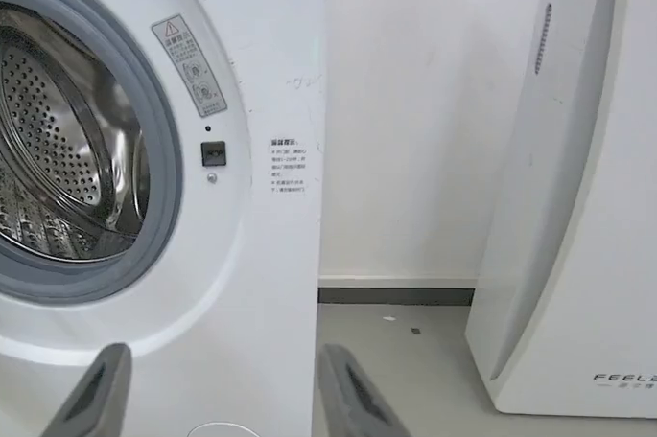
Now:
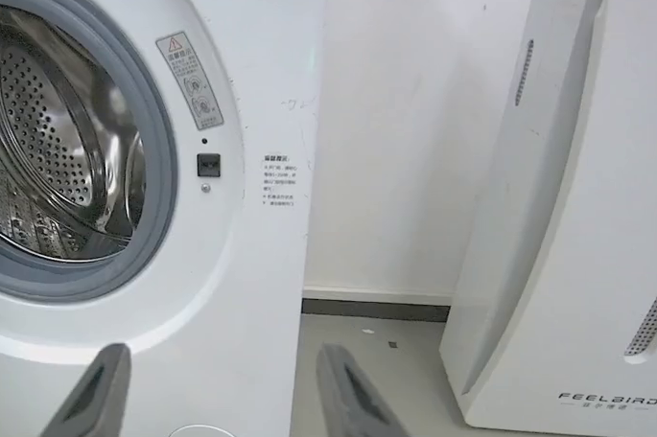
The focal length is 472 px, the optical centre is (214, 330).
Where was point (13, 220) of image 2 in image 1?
[23, 223]
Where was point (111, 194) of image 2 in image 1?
[120, 191]
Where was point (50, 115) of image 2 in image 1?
[54, 115]
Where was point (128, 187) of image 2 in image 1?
[135, 183]
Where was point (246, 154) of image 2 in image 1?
[252, 140]
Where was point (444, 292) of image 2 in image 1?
[468, 274]
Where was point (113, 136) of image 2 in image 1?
[118, 132]
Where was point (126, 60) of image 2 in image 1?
[122, 50]
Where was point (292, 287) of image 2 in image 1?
[306, 276]
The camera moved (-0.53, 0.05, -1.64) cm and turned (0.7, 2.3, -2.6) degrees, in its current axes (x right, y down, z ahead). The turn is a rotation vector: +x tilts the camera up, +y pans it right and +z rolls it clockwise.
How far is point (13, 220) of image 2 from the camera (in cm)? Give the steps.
Match in image 1: (23, 223)
Lens distortion: small
Corrected for the turn = (23, 223) rotated by (-0.7, -2.3, 2.6) degrees = (6, 218)
Shift in x = 6 - 13 = -7 px, too small to triangulate
Estimated depth ≈ 71.3 cm
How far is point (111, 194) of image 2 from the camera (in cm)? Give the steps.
Match in image 1: (120, 191)
Lens distortion: small
Corrected for the turn = (120, 191) rotated by (-0.7, -2.3, 2.6) degrees = (107, 192)
Shift in x = 107 - 111 = -4 px, too small to triangulate
Estimated depth ≈ 89.4 cm
